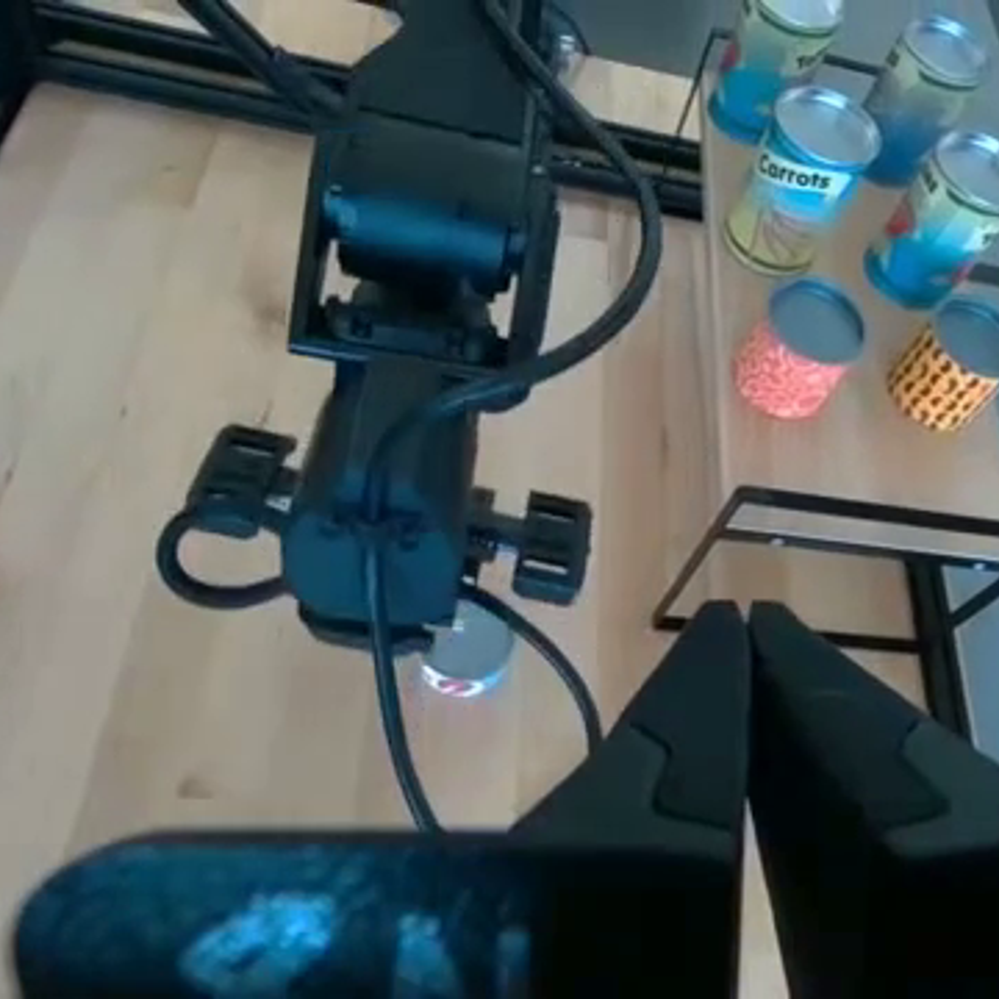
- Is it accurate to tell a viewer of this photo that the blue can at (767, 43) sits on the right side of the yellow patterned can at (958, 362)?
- no
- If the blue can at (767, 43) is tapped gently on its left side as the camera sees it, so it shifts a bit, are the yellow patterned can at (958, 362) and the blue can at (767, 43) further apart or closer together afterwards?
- closer together
